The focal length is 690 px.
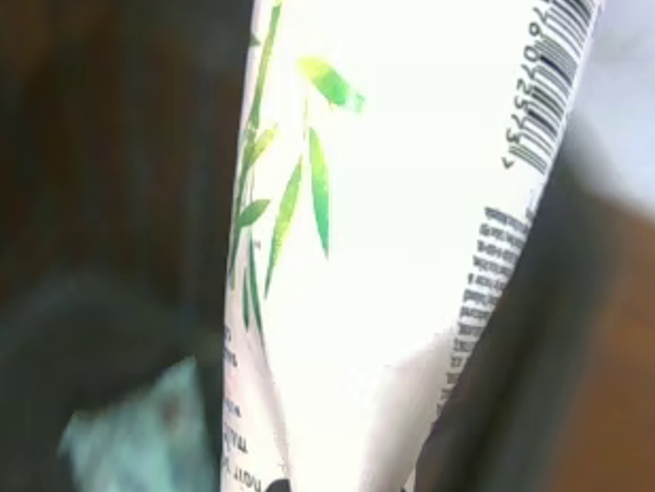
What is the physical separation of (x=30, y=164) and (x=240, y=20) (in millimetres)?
176

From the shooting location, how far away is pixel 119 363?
17.19 inches

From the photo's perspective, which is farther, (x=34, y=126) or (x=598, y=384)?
(x=598, y=384)

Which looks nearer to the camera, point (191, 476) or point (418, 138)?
point (418, 138)

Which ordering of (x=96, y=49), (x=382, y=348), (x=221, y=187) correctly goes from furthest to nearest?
(x=221, y=187) → (x=96, y=49) → (x=382, y=348)

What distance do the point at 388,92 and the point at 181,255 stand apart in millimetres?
331

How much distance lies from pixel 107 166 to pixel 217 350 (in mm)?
143

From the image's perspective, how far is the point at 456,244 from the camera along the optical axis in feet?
0.28

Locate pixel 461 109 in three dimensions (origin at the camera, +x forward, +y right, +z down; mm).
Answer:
(84, 16, -16)

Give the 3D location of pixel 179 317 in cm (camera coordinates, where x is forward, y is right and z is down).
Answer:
(45.3, -9.7, 4.7)

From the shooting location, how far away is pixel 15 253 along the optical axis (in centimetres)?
41.6

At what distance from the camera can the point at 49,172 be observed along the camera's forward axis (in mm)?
384

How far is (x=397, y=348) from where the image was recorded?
0.08 metres

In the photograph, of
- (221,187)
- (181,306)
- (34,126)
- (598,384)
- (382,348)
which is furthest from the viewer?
(598,384)

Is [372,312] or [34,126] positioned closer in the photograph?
[372,312]

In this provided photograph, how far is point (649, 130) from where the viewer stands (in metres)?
0.56

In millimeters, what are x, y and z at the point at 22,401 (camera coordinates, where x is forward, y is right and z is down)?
(415, -184, 94)

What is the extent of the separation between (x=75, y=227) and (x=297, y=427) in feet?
1.21

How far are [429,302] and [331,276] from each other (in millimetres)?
12

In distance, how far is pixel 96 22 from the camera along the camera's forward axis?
30.0 centimetres

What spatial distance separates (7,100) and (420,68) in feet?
1.07

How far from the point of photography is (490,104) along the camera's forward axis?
8.4 centimetres

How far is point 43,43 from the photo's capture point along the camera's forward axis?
32.1 cm
